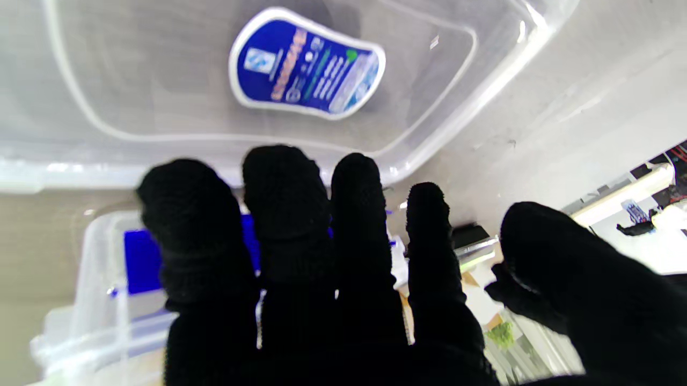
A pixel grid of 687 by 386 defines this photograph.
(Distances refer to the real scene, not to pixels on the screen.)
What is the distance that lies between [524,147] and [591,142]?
0.145 meters

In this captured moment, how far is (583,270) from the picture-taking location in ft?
0.207

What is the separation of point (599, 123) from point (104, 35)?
400 millimetres

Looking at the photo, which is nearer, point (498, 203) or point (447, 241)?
point (447, 241)

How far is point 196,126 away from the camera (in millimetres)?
119

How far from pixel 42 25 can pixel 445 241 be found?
13.7cm

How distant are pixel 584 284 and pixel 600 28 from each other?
180mm

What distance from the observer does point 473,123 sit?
0.205 metres

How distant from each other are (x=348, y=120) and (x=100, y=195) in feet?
0.392

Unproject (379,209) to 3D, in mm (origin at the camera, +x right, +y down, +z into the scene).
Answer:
(9, 6, 88)

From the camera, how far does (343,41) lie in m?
0.111

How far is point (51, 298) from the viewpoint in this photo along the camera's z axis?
19.1 centimetres

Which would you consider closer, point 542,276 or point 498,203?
point 542,276

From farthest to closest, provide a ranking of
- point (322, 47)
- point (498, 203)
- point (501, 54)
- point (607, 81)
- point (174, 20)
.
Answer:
point (498, 203)
point (607, 81)
point (501, 54)
point (322, 47)
point (174, 20)

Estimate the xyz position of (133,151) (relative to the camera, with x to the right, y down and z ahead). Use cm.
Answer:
(-8.7, -1.6, 11.6)

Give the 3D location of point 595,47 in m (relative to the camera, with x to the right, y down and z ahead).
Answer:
(0.153, -0.089, 0.180)

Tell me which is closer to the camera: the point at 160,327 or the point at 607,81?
the point at 160,327

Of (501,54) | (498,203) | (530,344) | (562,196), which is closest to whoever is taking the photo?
(501,54)

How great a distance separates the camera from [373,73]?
0.131 meters

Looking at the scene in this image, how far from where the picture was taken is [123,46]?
0.086 metres

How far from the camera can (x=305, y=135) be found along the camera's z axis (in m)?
0.149

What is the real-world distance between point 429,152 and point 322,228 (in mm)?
163

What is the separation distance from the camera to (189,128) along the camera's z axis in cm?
11.8
